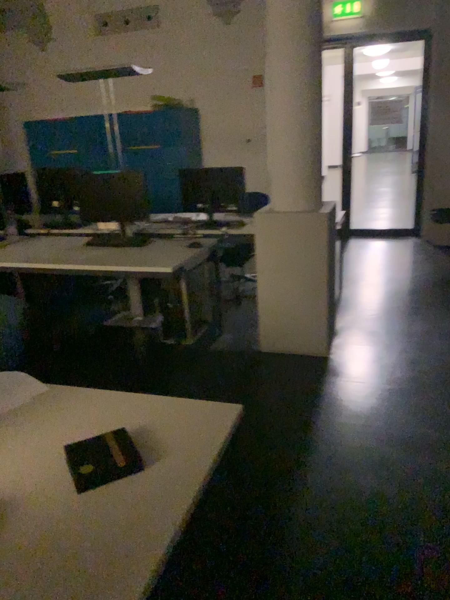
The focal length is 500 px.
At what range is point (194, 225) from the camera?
13.1 ft

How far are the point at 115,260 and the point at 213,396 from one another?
3.44 feet

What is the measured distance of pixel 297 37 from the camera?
2908 millimetres

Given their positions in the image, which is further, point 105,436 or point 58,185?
point 58,185

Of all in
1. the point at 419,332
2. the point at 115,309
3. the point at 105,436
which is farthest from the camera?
the point at 115,309

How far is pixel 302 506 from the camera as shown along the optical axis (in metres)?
2.01

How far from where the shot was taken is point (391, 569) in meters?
1.70

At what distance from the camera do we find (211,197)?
13.0ft

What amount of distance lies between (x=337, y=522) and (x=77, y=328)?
108 inches

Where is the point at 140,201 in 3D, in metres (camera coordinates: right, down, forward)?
(-0.59, -0.65, 3.55)

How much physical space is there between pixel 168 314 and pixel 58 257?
82 cm

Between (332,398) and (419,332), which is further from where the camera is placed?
(419,332)

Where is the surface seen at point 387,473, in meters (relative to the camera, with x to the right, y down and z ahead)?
(0.71, 0.78, 2.17)

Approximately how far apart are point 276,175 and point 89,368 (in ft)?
5.79

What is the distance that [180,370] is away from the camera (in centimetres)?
326

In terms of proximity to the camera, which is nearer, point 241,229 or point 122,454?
point 122,454

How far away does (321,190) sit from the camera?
10.6 ft

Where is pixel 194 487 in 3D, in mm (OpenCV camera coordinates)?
(-64, 424, 1094)

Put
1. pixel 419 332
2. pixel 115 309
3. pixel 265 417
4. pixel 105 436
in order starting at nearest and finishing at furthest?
1. pixel 105 436
2. pixel 265 417
3. pixel 419 332
4. pixel 115 309

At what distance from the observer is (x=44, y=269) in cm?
321

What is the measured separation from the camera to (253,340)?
3619 mm

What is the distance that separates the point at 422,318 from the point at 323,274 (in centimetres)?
116

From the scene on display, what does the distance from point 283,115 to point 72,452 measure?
2402mm
